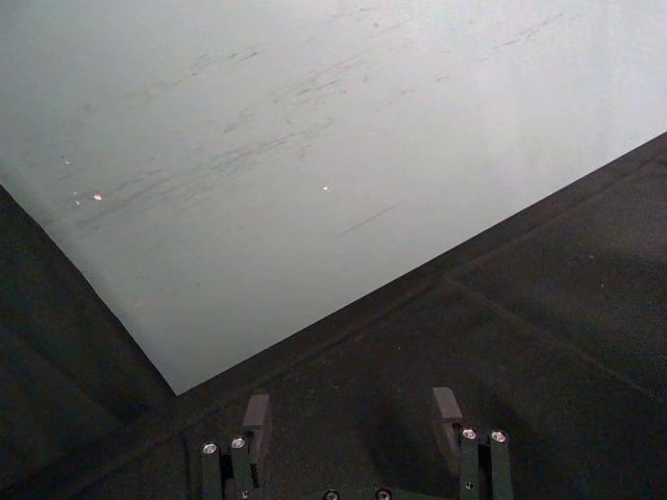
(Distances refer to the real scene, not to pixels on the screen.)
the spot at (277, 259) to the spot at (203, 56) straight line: 34.4 centimetres
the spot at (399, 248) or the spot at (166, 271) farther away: the spot at (399, 248)
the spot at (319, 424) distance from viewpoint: 32.0 centimetres
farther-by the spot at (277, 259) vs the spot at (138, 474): 38.8 centimetres
